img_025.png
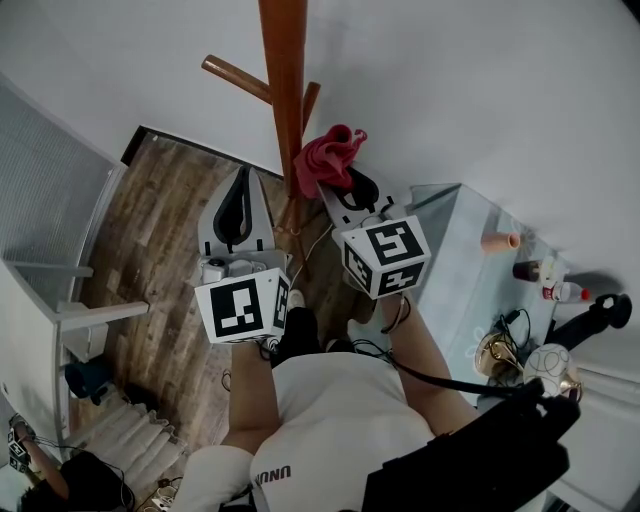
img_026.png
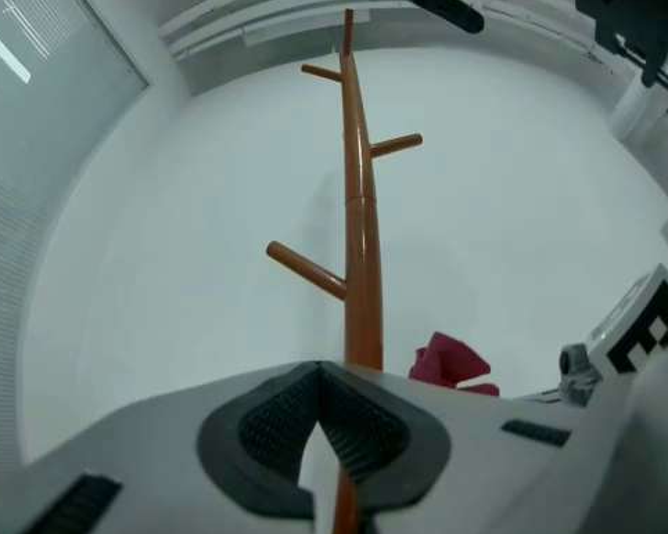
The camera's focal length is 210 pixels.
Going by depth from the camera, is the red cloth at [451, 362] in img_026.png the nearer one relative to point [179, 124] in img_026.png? Yep
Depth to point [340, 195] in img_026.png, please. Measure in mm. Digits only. 540
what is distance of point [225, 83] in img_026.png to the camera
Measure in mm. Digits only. 978
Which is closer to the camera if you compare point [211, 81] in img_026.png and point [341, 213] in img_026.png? point [341, 213] in img_026.png
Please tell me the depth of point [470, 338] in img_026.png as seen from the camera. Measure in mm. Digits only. 385
